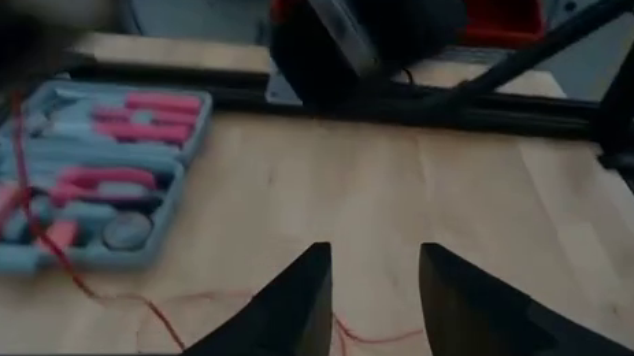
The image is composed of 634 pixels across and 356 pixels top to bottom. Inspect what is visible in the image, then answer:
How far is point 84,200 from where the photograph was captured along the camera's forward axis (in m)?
0.422

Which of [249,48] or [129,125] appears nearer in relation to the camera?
[129,125]

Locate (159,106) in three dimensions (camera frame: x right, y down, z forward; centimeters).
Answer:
(-18.8, -8.6, 54.0)

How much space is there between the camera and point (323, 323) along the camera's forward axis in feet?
0.279

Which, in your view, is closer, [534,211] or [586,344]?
[586,344]

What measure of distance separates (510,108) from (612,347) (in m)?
0.587

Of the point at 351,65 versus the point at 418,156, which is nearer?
the point at 351,65

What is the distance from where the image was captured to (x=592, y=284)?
1.313ft

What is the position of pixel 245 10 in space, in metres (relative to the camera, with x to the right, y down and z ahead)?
(-0.419, -0.994, 2.665)

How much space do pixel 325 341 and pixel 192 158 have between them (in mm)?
429

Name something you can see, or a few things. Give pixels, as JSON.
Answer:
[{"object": "strand", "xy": [18, 141]}]

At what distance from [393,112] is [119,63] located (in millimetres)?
375

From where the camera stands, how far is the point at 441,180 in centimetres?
49.9

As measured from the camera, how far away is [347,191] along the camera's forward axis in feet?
1.567

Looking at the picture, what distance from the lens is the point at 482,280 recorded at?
8.2 cm

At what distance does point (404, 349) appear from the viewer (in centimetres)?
34.5

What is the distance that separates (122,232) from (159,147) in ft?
0.391

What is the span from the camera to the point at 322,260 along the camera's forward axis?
0.305 feet
